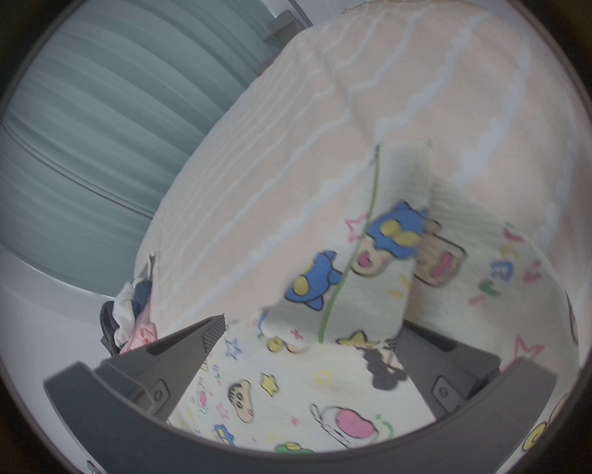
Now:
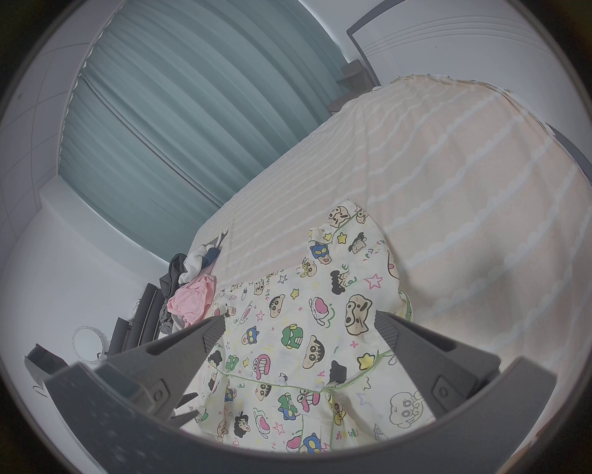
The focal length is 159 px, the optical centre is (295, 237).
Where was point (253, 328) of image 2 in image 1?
[222, 426]
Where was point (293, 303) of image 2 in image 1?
[275, 405]
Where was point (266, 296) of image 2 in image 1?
[216, 379]
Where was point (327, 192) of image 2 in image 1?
[274, 146]
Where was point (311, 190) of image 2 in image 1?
[246, 154]
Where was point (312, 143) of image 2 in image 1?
[241, 105]
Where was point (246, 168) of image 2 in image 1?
[171, 163]
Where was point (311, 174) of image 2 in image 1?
[244, 134]
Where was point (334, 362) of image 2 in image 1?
out of view
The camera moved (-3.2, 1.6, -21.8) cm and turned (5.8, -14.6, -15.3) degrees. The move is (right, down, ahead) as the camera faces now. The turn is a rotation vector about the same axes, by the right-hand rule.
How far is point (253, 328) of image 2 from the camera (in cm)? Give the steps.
Same point in image 1: (222, 426)
Lens distortion: too large to triangulate
Depth by eye ≈ 33.6 cm
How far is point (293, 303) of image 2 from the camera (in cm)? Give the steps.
Same point in image 1: (275, 405)
Lens distortion: too large to triangulate
Depth by eye ≈ 31.1 cm
